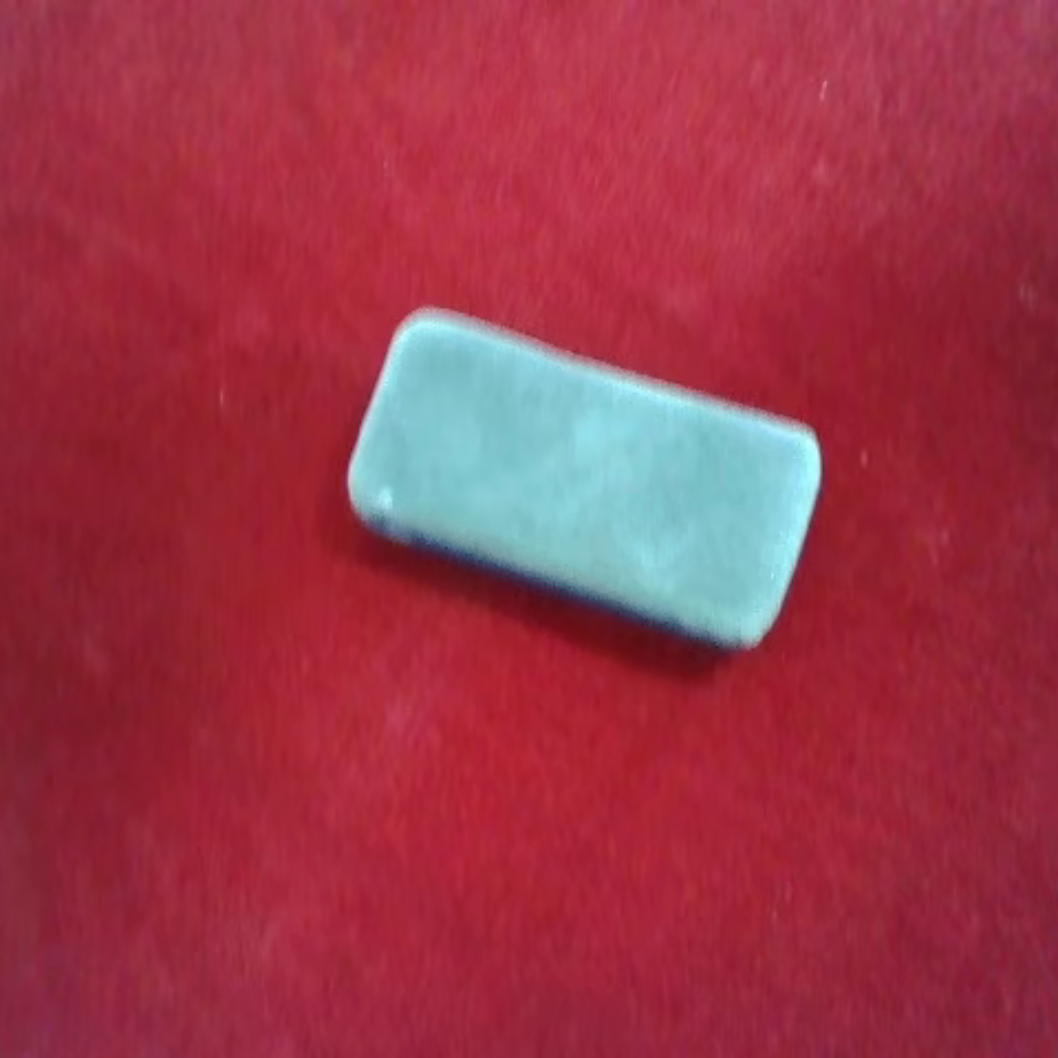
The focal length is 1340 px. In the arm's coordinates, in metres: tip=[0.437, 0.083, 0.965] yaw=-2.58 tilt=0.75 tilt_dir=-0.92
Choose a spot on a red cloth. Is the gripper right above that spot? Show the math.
Red cloth: at (316, 792)
Going straight down, the gripper lands at: (586, 944)
Offset right in the picture ≈ -0.065 m
Offset up in the picture ≈ 0.039 m
Picture right, in the arm's axes = (cos(yaw), sin(yaw)) = (cos(-2.58), sin(-2.58)) = (-0.846, -0.533)
Picture up, in the arm's axes = (-sin(yaw), cos(yaw)) = (0.533, -0.846)
Move = offset right * picture right + offset up * picture up = -0.065 * (-0.846, -0.533) + 0.039 * (0.533, -0.846) = (0.076, 0.002) m
New position = tip + move = (0.437, 0.083) + (0.076, 0.002) = (0.513, 0.085) m
Distance to move = sqrt(0.076^2 + 0.002^2) = 0.076 m
Lined up (within 0.02 m)? 0.076 >= 0.02, so no
